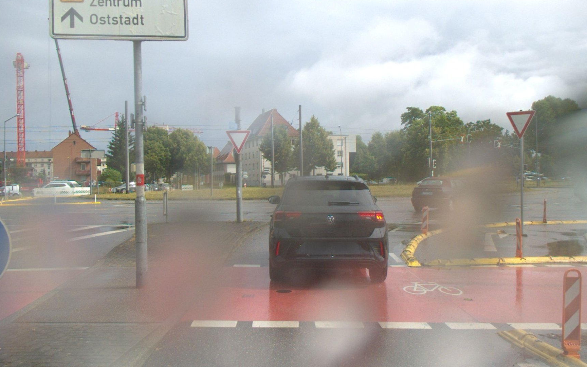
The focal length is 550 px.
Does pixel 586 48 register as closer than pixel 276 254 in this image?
Yes

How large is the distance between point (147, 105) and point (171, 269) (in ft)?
9.24

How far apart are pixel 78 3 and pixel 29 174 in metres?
1.18

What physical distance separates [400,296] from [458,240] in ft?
32.9

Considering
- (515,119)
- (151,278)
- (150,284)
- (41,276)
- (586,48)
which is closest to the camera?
(41,276)

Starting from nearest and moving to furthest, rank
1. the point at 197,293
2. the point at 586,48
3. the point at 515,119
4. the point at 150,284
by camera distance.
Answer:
the point at 586,48 < the point at 197,293 < the point at 150,284 < the point at 515,119

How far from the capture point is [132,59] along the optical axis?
7.69 m

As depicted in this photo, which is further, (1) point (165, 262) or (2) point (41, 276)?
(1) point (165, 262)

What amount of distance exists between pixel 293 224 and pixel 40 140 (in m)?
4.41

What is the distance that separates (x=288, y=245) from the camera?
759 cm

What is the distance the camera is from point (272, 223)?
24.9ft

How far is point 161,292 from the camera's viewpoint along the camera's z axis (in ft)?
24.2

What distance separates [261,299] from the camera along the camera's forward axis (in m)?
7.47

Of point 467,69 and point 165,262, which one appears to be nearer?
point 165,262

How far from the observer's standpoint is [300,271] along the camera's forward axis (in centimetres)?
756

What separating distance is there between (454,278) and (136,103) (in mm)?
5360

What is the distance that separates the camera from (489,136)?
15.0 metres

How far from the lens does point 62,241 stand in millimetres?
3670

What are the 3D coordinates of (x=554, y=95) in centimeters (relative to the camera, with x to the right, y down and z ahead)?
(692, -222, 1449)

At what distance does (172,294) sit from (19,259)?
3.87 meters

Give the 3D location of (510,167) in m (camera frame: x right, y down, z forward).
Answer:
(5.91, -0.42, 14.92)

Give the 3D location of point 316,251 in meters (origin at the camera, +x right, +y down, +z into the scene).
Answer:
(0.31, 0.87, 7.36)

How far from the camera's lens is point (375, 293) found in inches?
294
